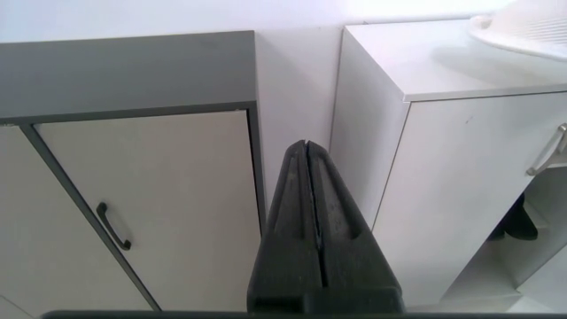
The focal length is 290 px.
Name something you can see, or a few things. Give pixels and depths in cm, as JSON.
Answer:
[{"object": "black bar handle", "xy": [111, 228], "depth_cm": 46.0}]

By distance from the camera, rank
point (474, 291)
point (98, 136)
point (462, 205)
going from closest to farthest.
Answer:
point (98, 136) < point (462, 205) < point (474, 291)

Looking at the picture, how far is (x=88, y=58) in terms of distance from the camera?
1.565ft

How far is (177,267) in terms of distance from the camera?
55.7 cm

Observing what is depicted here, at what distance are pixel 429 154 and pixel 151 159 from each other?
15.46 inches

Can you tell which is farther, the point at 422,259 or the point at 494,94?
the point at 422,259

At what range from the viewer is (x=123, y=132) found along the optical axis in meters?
0.36

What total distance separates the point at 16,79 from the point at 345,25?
0.56m

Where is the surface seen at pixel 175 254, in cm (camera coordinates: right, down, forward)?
(-19.5, 16.7, 53.0)

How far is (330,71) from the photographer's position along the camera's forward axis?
632mm

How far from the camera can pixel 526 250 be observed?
754 millimetres

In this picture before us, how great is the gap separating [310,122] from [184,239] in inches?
15.41

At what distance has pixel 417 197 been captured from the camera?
0.48 meters

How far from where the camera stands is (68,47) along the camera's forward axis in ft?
1.72

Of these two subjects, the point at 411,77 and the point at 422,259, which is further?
the point at 422,259

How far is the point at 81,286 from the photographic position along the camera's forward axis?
0.58m

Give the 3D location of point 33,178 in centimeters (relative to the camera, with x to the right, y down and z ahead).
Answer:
(-33.9, 2.1, 39.3)

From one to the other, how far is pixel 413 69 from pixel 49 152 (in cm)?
50.4
